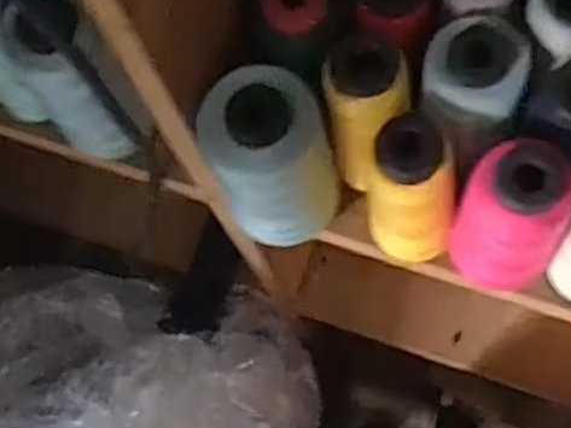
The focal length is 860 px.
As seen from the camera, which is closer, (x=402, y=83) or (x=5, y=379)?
(x=402, y=83)

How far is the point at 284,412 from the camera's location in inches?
28.62

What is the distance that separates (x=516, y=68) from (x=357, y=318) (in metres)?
0.425

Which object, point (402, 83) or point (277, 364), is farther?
point (277, 364)

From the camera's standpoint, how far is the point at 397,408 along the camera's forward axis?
106.0 centimetres

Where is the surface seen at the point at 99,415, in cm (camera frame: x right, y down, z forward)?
(-15.5, 16.8, 72.0)

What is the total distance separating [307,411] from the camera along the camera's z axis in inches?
29.44

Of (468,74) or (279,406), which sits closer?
(468,74)

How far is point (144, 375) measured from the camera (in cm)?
73.4

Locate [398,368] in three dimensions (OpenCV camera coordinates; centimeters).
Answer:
(14.0, 19.1, 105.1)

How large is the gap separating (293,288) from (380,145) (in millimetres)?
414

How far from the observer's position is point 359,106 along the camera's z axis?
0.386m

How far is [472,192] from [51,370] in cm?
50.0

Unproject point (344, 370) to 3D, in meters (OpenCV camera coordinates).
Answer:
(0.073, 0.193, 1.049)

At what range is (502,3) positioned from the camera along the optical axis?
0.397 m

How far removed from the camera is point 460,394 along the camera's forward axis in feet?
3.438

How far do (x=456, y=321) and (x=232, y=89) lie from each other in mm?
448

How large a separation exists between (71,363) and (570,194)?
532mm

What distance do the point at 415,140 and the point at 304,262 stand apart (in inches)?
16.61

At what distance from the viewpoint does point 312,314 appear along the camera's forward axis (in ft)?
2.566

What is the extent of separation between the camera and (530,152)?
0.365 meters
